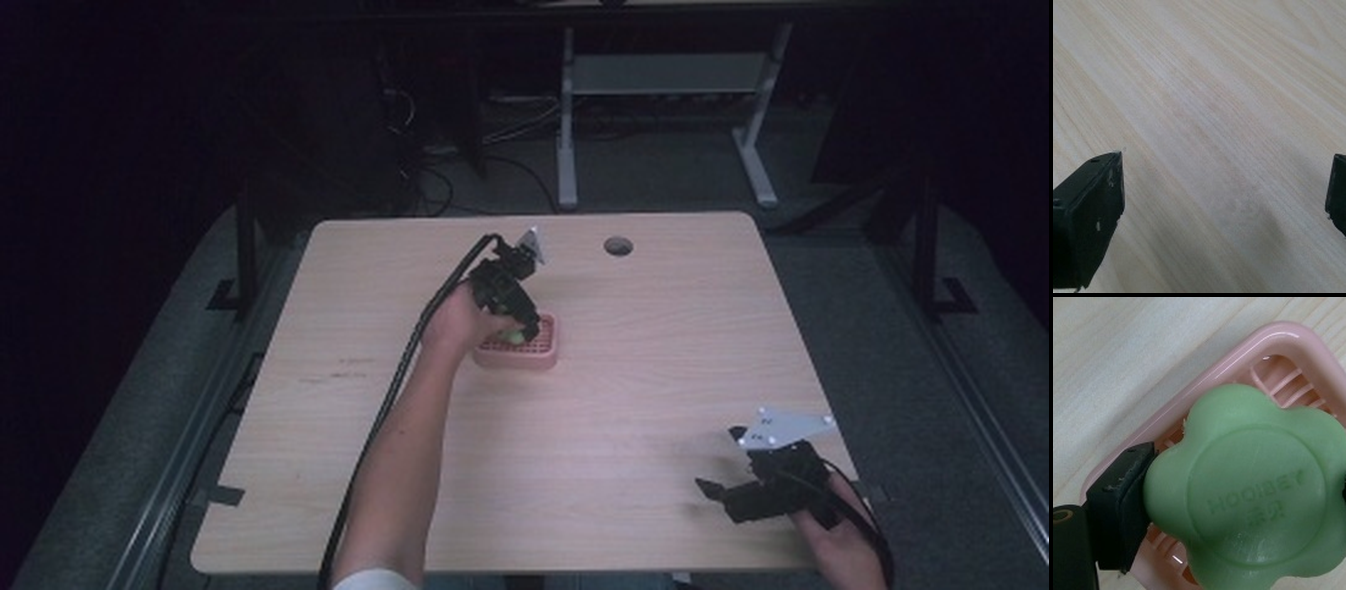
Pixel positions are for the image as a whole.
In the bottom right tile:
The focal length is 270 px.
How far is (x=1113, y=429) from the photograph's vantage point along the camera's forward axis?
13.7cm

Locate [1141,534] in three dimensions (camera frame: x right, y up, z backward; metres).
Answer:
(-0.017, -0.028, -0.082)

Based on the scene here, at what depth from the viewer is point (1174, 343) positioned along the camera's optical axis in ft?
0.436

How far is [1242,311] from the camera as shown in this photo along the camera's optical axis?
0.131m

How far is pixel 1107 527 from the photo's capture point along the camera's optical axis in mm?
70

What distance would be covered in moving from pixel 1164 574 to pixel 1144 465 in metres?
0.060

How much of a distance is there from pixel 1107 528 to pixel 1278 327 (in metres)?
0.093

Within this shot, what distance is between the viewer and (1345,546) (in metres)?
0.076

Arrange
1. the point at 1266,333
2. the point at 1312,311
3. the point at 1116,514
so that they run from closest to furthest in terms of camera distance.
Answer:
1. the point at 1116,514
2. the point at 1266,333
3. the point at 1312,311

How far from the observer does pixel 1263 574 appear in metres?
0.074

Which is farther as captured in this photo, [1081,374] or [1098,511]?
[1081,374]

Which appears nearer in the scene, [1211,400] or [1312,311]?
[1211,400]

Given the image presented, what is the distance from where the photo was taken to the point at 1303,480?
72 millimetres

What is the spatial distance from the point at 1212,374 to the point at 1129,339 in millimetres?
55

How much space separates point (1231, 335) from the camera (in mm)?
133

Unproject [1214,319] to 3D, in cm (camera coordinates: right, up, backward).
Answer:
(0.8, 6.2, -13.2)

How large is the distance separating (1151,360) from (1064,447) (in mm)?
62
